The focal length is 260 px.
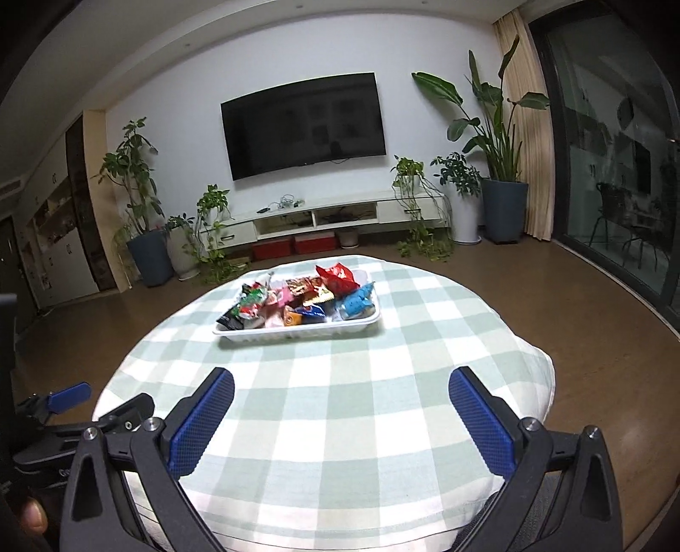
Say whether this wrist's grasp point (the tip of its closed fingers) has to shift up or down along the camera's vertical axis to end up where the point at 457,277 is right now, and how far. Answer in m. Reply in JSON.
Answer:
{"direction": "up", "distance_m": 0.149}

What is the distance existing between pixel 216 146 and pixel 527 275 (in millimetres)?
2711

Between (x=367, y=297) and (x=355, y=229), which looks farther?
(x=355, y=229)

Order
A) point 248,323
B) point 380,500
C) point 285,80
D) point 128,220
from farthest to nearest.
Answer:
point 128,220, point 285,80, point 248,323, point 380,500

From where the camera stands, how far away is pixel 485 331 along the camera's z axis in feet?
1.102

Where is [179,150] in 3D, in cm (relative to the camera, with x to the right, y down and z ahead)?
(-153.2, -137.3, 184.1)

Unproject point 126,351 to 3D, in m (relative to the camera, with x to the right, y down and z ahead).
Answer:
(-1.401, 0.373, 1.243)

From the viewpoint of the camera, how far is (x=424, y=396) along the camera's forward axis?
0.857 feet

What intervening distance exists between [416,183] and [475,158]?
719mm

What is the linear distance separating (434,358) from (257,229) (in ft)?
6.493

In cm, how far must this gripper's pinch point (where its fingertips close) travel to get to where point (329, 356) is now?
22.6

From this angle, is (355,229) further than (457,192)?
Yes

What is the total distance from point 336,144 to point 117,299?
2739 mm

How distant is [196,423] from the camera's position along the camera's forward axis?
71mm

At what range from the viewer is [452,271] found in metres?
1.607

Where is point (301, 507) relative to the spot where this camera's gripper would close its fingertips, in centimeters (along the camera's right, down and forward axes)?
(-3.5, 14.6, 3.6)

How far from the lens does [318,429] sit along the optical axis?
24.4cm

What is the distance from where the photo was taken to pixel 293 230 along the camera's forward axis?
2067mm

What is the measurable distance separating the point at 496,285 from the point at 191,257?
242.4cm

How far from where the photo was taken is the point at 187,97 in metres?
1.599

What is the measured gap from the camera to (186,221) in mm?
1987

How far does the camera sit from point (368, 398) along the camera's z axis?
27.4cm

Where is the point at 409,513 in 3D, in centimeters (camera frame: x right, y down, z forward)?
(5.5, 17.6, 14.9)

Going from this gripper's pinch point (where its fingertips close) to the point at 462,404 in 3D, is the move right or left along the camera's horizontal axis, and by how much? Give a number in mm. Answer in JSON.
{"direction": "right", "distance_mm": 48}

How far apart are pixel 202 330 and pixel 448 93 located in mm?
2354

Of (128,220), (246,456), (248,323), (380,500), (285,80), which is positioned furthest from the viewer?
(128,220)

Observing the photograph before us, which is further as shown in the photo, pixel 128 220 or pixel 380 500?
pixel 128 220
